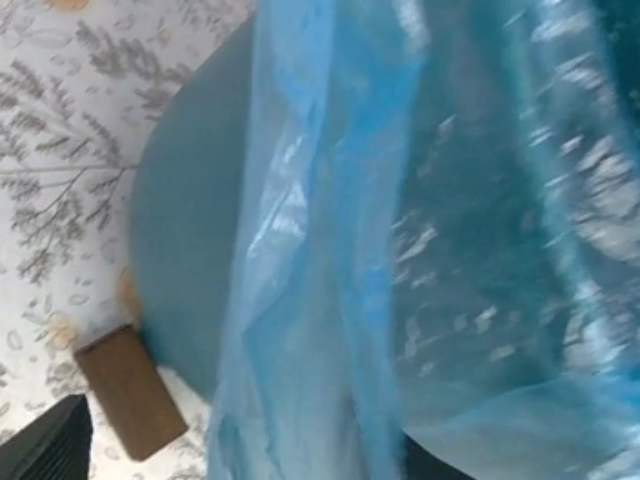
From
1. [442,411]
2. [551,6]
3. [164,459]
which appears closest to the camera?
[551,6]

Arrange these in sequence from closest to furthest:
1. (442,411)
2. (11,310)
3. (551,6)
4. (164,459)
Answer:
(551,6) → (442,411) → (11,310) → (164,459)

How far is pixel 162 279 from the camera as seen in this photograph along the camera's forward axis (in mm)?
334

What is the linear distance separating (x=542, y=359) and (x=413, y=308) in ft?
0.088

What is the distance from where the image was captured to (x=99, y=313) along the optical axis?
36.9 centimetres

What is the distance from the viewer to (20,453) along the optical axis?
0.105 meters

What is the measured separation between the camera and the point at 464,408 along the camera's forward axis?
16.0 cm

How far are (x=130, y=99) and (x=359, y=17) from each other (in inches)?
11.38

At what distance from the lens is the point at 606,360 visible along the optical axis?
14.1 cm

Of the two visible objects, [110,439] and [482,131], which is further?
[110,439]

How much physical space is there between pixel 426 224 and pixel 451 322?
2.0 cm

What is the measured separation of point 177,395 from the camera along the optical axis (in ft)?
1.265

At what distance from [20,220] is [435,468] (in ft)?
0.977

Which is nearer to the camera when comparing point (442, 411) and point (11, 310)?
point (442, 411)

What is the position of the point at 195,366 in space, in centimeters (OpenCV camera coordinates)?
(-5.5, 5.5, 33.5)

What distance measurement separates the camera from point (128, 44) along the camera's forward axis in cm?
40.3

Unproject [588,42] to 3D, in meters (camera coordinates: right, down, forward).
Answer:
(0.044, -0.032, 0.139)

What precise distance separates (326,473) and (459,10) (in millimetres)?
81

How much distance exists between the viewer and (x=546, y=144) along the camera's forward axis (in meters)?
0.139

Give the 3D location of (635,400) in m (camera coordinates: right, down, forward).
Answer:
(0.055, 0.028, 0.142)

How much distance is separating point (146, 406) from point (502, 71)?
270 mm

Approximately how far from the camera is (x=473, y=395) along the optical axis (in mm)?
158

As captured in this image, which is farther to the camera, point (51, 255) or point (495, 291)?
point (51, 255)
